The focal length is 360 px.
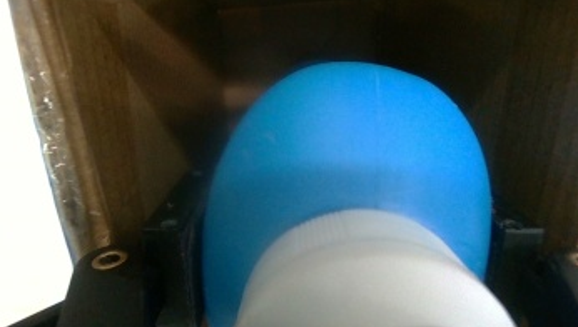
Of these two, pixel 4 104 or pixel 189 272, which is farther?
pixel 4 104

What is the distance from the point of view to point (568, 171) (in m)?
0.061

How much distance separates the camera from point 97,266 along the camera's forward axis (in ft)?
0.215

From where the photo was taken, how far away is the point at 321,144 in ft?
0.225

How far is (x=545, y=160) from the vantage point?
6.6 cm

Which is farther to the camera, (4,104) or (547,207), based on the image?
(4,104)

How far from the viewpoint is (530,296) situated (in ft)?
0.232

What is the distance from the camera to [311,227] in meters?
0.063

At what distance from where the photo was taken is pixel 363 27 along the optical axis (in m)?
0.200

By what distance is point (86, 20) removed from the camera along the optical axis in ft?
0.231

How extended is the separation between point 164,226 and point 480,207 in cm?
6.4

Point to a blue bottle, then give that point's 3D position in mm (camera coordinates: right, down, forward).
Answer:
(351,197), at (12, 6, 68)

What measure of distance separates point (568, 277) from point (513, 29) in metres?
0.057

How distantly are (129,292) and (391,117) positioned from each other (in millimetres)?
56

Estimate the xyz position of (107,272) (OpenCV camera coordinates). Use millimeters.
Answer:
(-32, 20, 64)

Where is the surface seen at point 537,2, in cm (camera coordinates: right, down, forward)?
(5.5, -3.6, 8.0)
